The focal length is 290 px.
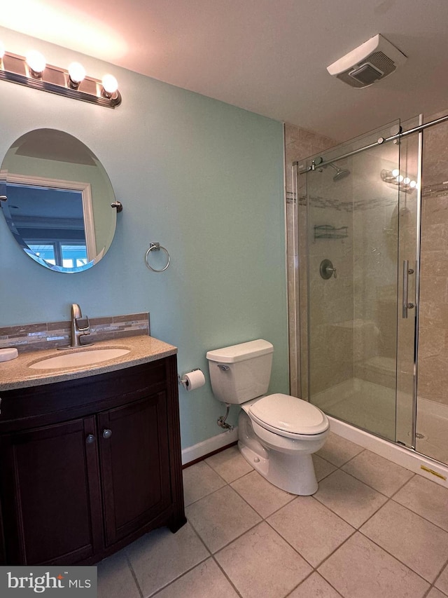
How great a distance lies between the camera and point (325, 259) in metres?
2.44

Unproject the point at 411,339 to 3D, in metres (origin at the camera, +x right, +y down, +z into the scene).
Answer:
(1.23, 0.27, 1.92)

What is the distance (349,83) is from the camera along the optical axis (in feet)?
5.55

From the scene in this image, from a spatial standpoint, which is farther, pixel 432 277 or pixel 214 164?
pixel 432 277

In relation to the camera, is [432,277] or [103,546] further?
[432,277]

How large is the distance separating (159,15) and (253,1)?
403 millimetres

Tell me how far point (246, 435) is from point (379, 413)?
3.18 ft

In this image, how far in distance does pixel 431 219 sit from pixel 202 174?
185 cm

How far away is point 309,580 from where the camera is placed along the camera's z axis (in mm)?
1191

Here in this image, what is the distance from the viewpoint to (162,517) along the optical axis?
138 centimetres

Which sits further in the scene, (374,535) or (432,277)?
(432,277)

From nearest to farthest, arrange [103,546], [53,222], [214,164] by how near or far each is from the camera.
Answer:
[103,546], [53,222], [214,164]

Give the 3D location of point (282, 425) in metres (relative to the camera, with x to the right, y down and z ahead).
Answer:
(0.31, 0.68, 1.58)

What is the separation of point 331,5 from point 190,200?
1088 mm

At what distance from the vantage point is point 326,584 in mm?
1175

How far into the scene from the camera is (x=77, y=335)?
146 cm

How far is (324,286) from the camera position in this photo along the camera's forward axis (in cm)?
246

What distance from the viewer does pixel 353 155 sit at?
2145 mm

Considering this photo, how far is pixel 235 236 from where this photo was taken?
205 cm

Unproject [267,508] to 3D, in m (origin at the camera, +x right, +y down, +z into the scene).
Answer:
(0.23, 1.12, 1.57)

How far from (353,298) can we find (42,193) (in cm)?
225

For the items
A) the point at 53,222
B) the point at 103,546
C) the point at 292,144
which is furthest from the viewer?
the point at 292,144

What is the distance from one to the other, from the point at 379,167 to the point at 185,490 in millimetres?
2440
